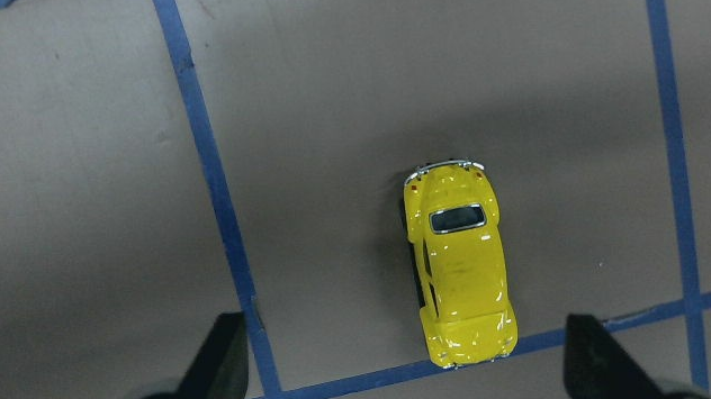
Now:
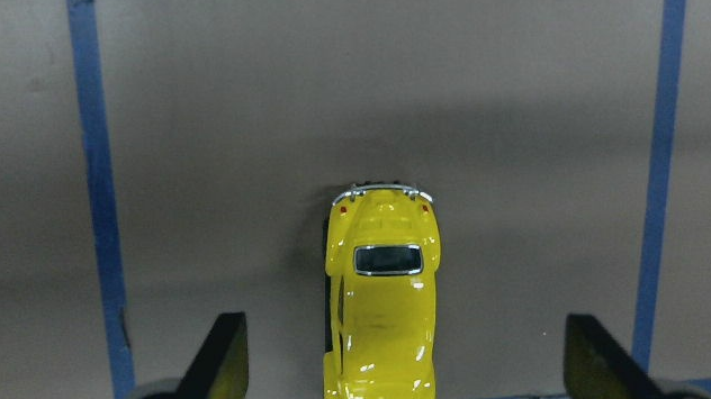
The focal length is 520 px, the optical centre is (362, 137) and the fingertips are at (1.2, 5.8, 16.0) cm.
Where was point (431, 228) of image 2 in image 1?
[487, 190]
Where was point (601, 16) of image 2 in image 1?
[594, 18]
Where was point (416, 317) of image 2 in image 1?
[489, 262]
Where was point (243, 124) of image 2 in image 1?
[322, 138]
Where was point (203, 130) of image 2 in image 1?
[292, 149]
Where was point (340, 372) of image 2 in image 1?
[436, 317]
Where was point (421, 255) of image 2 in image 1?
[483, 211]
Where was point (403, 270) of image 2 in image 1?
[470, 224]
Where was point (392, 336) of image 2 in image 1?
[472, 279]
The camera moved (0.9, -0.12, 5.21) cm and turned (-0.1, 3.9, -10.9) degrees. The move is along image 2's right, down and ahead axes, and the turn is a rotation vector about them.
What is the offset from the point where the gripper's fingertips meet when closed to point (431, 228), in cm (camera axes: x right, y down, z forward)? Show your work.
Same point in image 1: (487, 190)
Lens distortion: small
Corrected for the turn = (487, 190) rotated by (0.1, -3.9, 10.9) degrees = (438, 207)
Disparity in y = 207 − 228 = -21 px
Pixels from centre = 207 − 137 = 70 px
Depth = (focal length × move down − pixels from centre × move ahead) / disparity = (520 × (-0.12) − 70 × 5.21) / (-21) = (-62.4 − 364.7) / (-21) = -427.1 / (-21) = 20.3 cm
Right of the camera = (x − centre x) × depth / focal length = (431 − 362) × 20.3 / 520 = 2.7 cm
Down from the camera = (y − centre y) × depth / focal length = (228 − 137) × 20.3 / 520 = 3.6 cm
Offset = (right, down, depth) − fingertips = (2.7, 3.6, 20.3) − (1.2, 5.8, 16.0) = (1.5, -2.2, 4.3) cm
Between the fingers? no
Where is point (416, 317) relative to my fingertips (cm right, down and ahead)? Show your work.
Same point in image 1: (489, 262)
Lens distortion: small
Corrected for the turn = (489, 262) rotated by (0.1, -3.9, 10.9) degrees = (427, 278)
Disparity in y = 278 − 317 = -39 px
Pixels from centre = 278 − 137 = 141 px
Depth = (focal length × move down − pixels from centre × move ahead) / disparity = (520 × (-0.12) − 141 × 5.21) / (-39) = (-62.4 − 734.61) / (-39) = -797.01 / (-39) = 20.4 cm
Right of the camera = (x − centre x) × depth / focal length = (416 − 362) × 20.4 / 520 = 2.1 cm
Down from the camera = (y − centre y) × depth / focal length = (317 − 137) × 20.4 / 520 = 7.1 cm
Offset = (right, down, depth) − fingertips = (2.1, 7.1, 20.4) − (1.2, 5.8, 16.0) = (0.9, 1.3, 4.4) cm
Between the fingers? no
